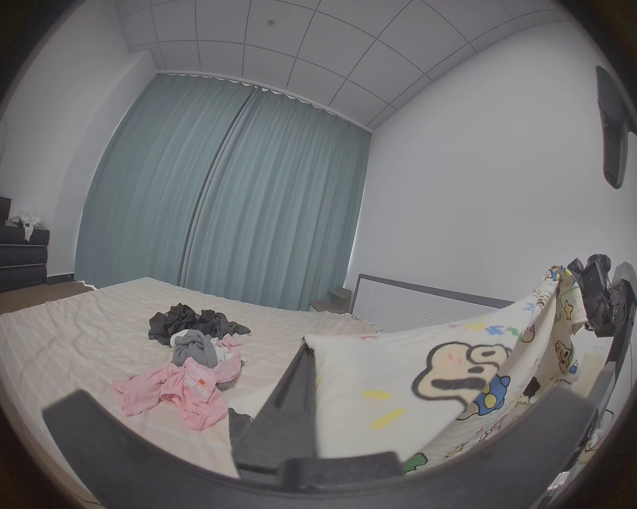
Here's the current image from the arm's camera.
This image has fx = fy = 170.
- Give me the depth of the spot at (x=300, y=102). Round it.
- 178 cm
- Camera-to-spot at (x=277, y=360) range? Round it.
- 65 cm
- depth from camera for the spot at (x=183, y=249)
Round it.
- 139 cm
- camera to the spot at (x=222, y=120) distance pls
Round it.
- 146 cm
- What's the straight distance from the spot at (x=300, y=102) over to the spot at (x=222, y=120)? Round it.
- 102 cm
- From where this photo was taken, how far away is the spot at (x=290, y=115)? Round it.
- 174 cm
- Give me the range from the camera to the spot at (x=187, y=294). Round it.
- 108 cm
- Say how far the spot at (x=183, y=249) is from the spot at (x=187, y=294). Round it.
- 56 cm
